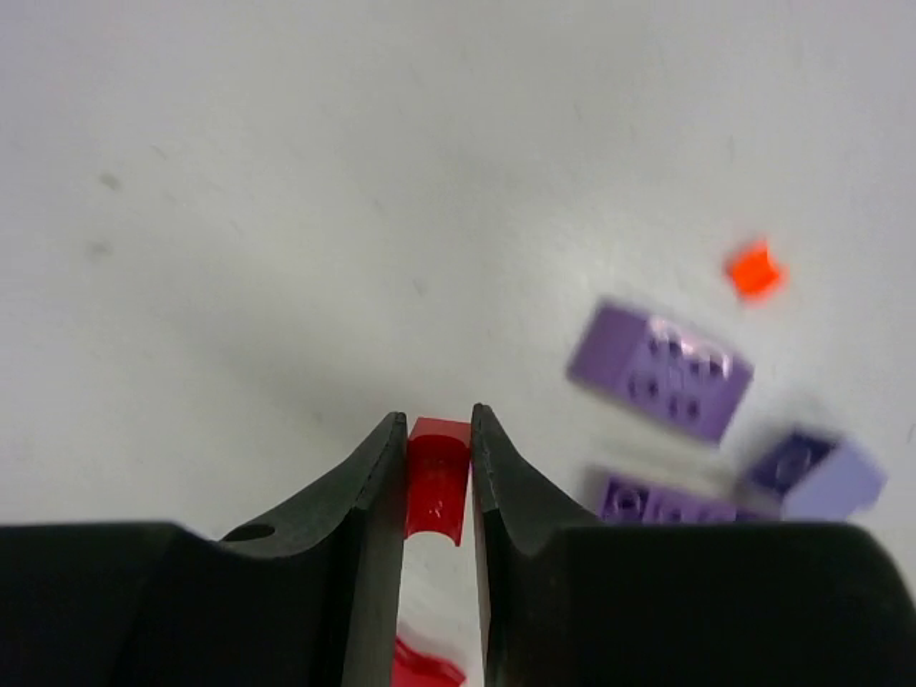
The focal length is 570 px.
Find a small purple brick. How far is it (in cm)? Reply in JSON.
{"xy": [634, 501], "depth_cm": 19.8}
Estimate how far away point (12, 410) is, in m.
0.22
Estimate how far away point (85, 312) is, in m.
0.22
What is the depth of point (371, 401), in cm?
21.8
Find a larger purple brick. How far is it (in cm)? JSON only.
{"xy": [681, 378], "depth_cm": 19.5}
